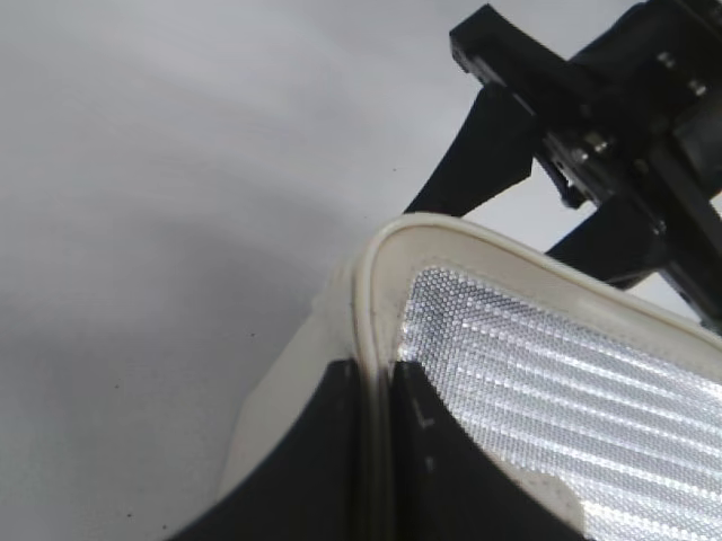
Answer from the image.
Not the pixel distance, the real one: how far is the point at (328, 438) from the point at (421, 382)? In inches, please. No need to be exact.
1 in.
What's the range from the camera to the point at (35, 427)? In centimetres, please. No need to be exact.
22 cm.
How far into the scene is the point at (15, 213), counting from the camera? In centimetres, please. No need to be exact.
25 cm.
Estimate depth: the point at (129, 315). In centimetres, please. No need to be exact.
25 cm.
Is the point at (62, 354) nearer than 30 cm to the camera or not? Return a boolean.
True
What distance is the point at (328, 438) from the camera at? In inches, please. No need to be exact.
3 in.
